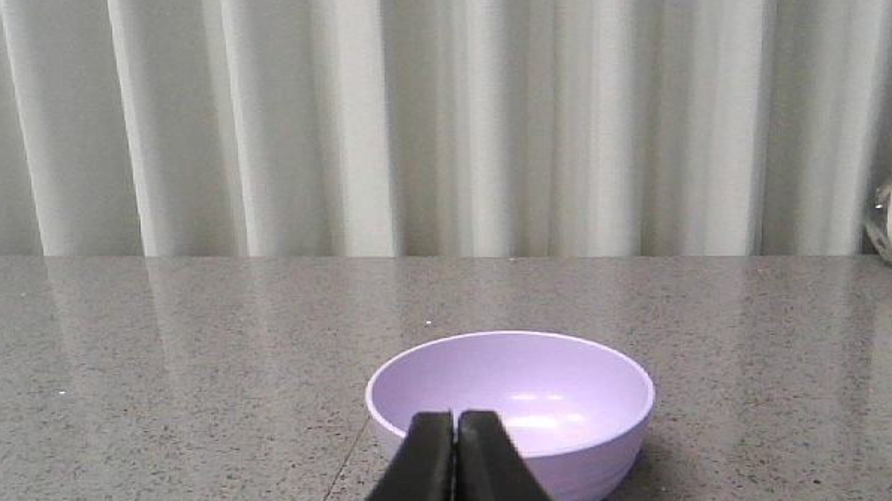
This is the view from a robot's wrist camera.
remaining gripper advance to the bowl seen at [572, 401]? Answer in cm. 24.0 cm.
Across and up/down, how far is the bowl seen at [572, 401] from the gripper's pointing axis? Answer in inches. Right 2.5 in, down 5.1 in.
